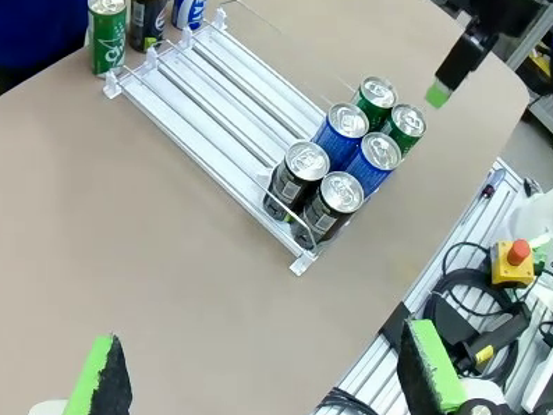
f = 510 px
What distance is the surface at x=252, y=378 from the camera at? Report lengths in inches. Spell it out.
twenty-two inches
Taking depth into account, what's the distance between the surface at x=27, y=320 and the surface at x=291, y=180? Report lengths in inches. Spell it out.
fourteen inches
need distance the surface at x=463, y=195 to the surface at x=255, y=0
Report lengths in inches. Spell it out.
nineteen inches
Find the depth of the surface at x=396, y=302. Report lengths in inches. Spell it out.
twenty-six inches
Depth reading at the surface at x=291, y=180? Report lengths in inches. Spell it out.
twenty-two inches
